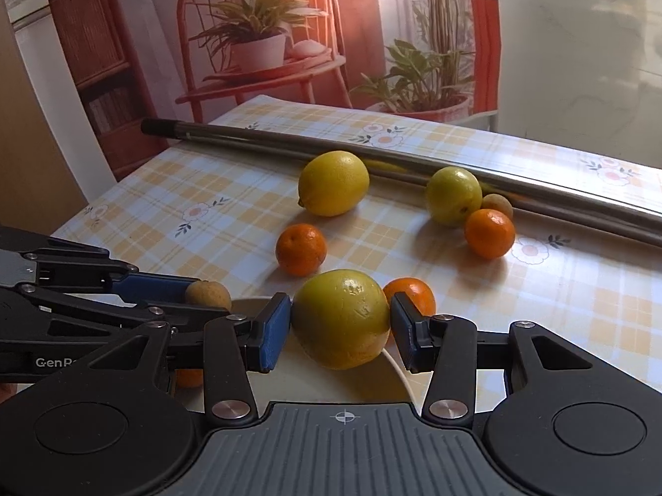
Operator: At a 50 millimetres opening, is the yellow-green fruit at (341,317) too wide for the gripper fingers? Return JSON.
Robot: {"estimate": false}
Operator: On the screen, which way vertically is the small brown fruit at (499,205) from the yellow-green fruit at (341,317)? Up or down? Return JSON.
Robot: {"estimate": "up"}
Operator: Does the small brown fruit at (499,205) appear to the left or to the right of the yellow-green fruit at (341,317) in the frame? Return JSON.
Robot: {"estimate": "right"}
